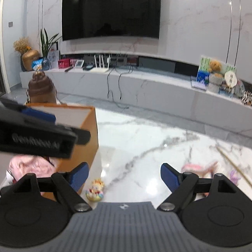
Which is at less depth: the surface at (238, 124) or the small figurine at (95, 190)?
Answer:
the small figurine at (95, 190)
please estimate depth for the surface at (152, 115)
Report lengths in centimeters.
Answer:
133.7 centimeters
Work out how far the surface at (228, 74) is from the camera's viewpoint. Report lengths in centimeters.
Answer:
108.1 centimeters
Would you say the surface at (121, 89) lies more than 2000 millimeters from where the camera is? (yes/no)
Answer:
no
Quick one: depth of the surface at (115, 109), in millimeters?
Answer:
1410 millimeters
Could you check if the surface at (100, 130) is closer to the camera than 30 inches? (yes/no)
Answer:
yes
